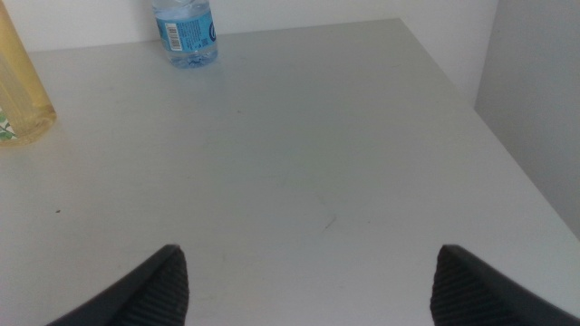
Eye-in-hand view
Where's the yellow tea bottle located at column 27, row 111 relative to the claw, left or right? left
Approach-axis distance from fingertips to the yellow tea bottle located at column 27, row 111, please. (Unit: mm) ~302 mm
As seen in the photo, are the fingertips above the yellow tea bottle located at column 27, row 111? no
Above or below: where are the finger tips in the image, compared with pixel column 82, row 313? above
